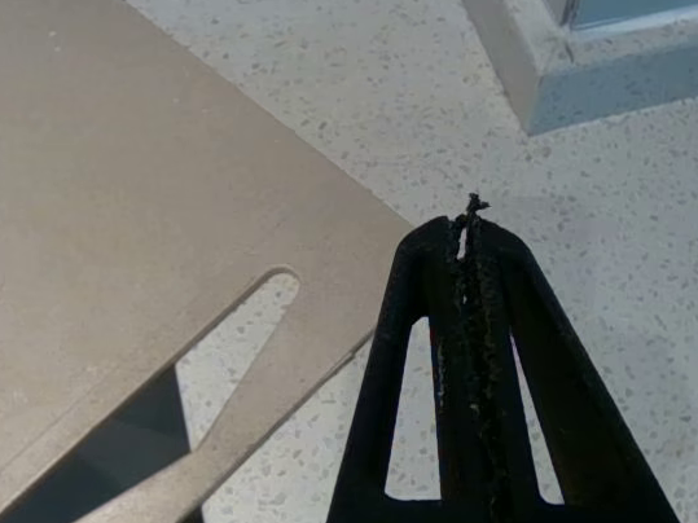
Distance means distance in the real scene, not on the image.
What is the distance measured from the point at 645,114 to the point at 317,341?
0.181 metres

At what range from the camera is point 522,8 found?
342 mm

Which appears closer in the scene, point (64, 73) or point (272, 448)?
point (272, 448)

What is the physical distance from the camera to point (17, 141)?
0.371 meters

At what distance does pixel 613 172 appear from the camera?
1.173 ft

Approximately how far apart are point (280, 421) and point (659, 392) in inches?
5.62

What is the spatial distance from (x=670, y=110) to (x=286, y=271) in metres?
0.188

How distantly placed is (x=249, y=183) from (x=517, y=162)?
0.116 meters

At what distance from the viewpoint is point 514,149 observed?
36.5 cm

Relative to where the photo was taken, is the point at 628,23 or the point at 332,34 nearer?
the point at 628,23

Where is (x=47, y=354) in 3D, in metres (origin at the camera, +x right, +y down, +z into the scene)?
(-0.115, 0.035, 0.323)

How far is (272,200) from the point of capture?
352 mm

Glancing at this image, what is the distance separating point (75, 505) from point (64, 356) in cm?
5.7

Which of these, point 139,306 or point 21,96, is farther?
point 21,96

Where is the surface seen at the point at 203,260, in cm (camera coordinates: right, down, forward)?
(-5.8, 0.0, 34.0)

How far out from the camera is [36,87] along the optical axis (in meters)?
0.385

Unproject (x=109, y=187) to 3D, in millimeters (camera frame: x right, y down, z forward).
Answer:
(-101, -31, 359)

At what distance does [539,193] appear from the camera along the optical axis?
354 mm

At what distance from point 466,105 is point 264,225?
0.108m

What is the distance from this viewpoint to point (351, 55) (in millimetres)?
392

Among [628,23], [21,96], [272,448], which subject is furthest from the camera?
[21,96]

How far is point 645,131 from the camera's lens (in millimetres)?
368

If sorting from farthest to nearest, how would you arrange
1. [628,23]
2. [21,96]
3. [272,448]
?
[21,96], [628,23], [272,448]
